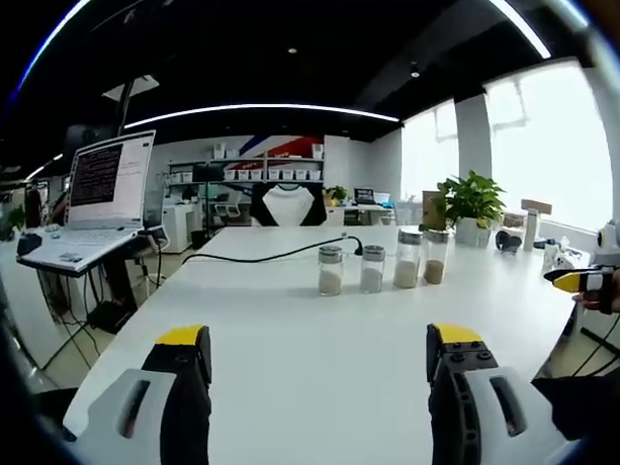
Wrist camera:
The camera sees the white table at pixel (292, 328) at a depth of 0.29 m.
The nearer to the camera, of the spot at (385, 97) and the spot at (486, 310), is the spot at (486, 310).
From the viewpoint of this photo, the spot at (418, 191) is 3.55 m away.
